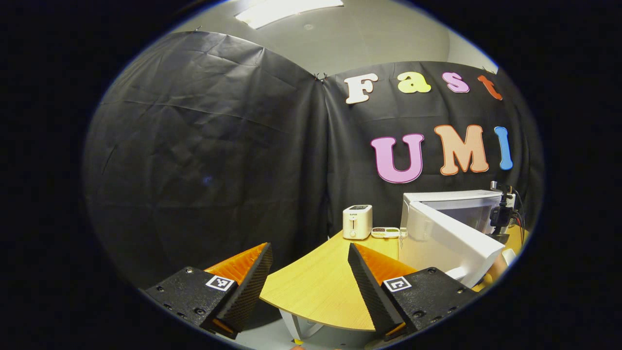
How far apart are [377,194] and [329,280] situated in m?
0.635

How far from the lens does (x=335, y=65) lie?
1038 mm

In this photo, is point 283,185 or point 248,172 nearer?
point 248,172

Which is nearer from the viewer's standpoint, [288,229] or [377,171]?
[288,229]

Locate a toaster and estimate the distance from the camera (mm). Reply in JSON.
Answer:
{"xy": [357, 221], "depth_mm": 651}

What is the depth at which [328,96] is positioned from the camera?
1.053m

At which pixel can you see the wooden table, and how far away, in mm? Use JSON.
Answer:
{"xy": [320, 287], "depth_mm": 285}

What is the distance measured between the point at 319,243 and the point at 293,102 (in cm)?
93.7

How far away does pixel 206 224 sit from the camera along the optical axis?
14.78 inches

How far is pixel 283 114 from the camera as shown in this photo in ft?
2.256

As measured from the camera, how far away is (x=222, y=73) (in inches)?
15.96

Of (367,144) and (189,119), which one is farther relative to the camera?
(367,144)

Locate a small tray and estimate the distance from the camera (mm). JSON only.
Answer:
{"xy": [385, 233], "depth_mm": 647}

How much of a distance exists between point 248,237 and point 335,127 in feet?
2.934

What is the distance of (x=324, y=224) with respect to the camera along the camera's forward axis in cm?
92.4

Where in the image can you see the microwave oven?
(452,228)

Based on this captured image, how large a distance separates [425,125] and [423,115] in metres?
0.069

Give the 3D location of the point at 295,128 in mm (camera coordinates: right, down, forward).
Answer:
(-72, -288, 758)

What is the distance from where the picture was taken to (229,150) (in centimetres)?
46.3

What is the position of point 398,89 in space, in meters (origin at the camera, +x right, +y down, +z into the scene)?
(0.562, -0.630, 0.714)

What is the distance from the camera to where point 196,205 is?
0.359m
